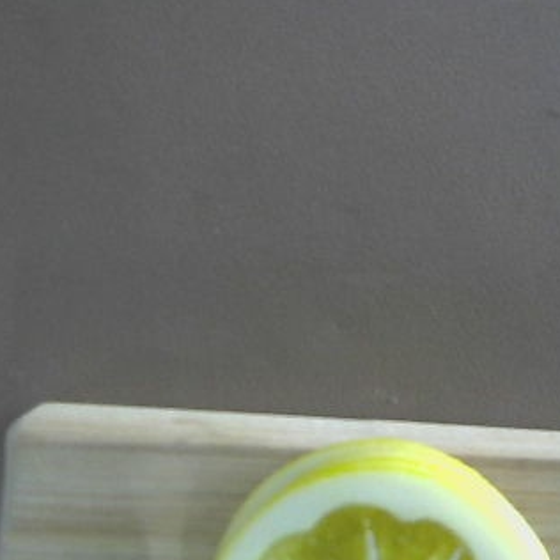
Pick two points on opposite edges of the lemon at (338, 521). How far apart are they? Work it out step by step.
Actual size: about 4.9 cm
Edge pixels: (231, 521), (525, 521)
Size in pixels = 525 - 231 = 294 px
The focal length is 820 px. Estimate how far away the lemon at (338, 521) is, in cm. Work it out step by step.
Distance = focal length * actual size / size in pixels = 820 * 4.9 / 294 = 13.7 cm
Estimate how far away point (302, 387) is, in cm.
16.6
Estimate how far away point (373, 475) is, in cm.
12.9
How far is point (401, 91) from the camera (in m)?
0.170
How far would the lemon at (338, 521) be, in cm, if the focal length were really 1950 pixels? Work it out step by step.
Distance = focal length * actual size / size in pixels = 1950 * 4.9 / 294 = 32.5 cm
